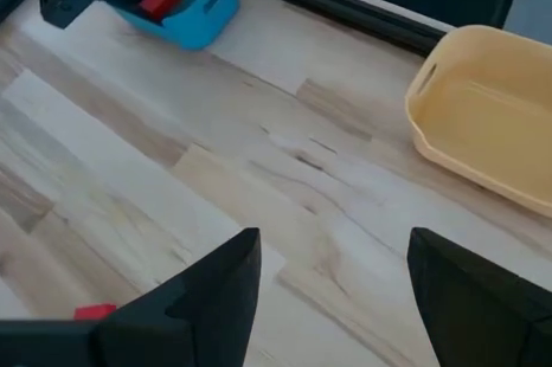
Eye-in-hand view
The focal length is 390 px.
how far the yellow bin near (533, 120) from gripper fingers 28.0 centimeters
